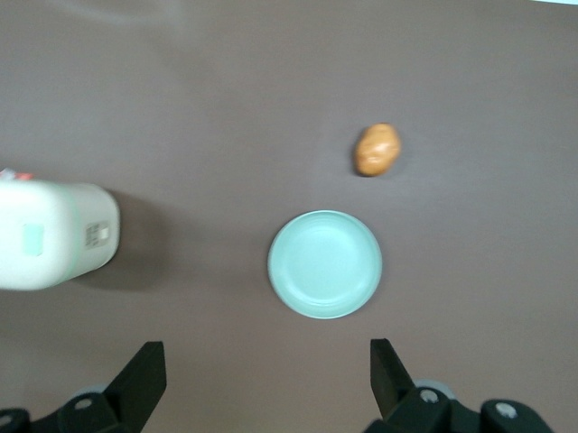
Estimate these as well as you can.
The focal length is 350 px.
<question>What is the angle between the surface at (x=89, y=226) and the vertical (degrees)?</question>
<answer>3</answer>
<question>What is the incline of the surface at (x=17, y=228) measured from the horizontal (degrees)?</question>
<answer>3</answer>
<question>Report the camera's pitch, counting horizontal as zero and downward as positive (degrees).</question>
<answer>85</answer>
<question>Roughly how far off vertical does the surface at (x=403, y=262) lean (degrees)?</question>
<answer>90</answer>
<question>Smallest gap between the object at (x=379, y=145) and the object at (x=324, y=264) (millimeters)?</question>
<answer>74</answer>
